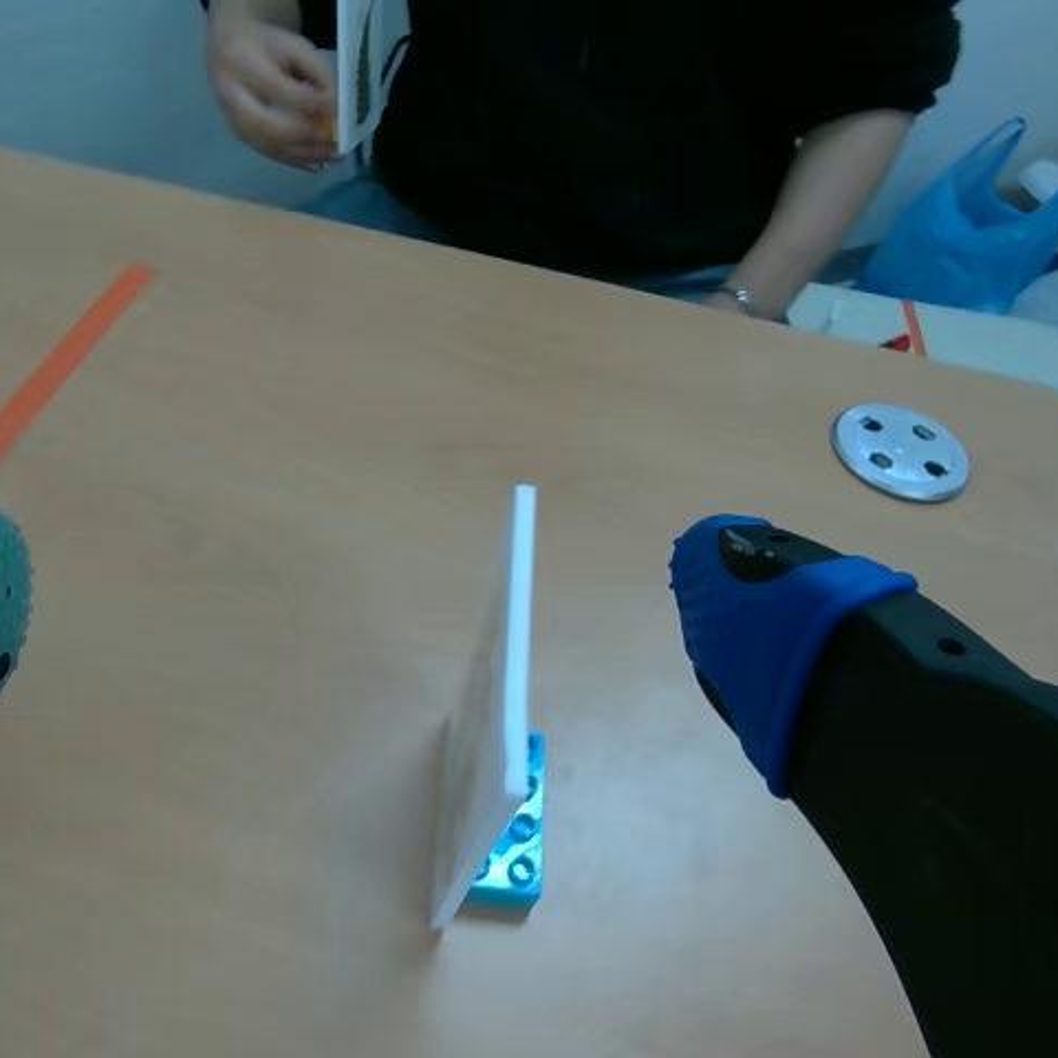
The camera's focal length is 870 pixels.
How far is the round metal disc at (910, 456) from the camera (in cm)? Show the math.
Physical size ≈ 7.9 cm
Opposite edges: (836, 419), (964, 483)
Size in the image = √((964 - 836)² + (483 - 419)²) = 143 px
Depth = focal length × physical size / size in the image = 870 × 7.9 / 143 = 48.1 cm
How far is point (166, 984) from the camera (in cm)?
30.3
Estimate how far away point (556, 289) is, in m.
0.579
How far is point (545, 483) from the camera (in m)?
0.469
